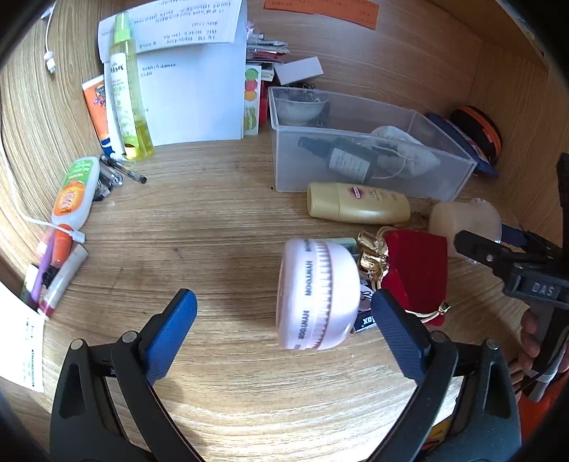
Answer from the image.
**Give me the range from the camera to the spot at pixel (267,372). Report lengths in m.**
0.112 m

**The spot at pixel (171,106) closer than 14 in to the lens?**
yes

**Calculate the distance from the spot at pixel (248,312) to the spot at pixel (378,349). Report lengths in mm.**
95 mm

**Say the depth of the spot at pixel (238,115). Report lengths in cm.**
26.9 cm

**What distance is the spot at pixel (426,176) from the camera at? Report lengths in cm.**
21.2 cm

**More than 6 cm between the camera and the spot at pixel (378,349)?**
yes

